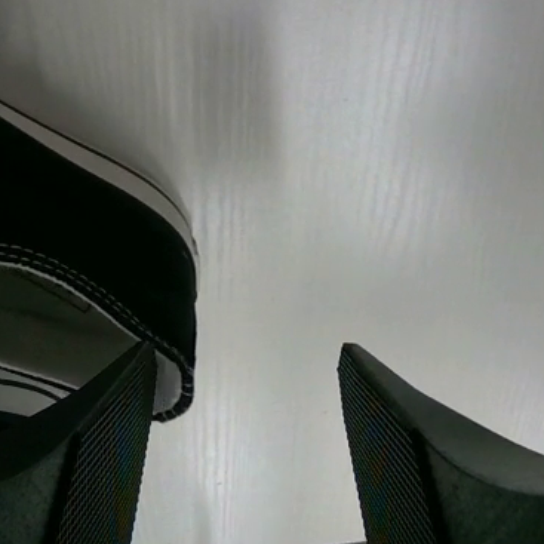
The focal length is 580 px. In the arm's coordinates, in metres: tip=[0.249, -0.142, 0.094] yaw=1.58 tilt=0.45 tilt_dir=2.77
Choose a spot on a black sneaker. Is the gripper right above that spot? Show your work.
Black sneaker: at (45, 272)
Where the gripper would land: (210, 238)
Offset right in the picture ≈ -0.048 m
Offset up in the picture ≈ 0.020 m (measured parallel to the ground, though from here the point appears below the landing spot)
Picture right, in the arm's axes = (cos(yaw), sin(yaw)) = (cos(1.58), sin(1.58)) = (-0.009, 1.000)
Picture up, in the arm's axes = (-sin(yaw), cos(yaw)) = (-1.000, -0.009)
Move = offset right * picture right + offset up * picture up = -0.048 * (-0.009, 1.000) + 0.020 * (-1.000, -0.009) = (-0.020, -0.048) m
Target = tip + move = (0.249, -0.142) + (-0.020, -0.048) = (0.229, -0.190) m
Distance to move = sqrt((-0.020)^2 + (-0.048)^2) = 0.052 m
Lined up (within 0.02 m)? 0.052 >= 0.02, so no
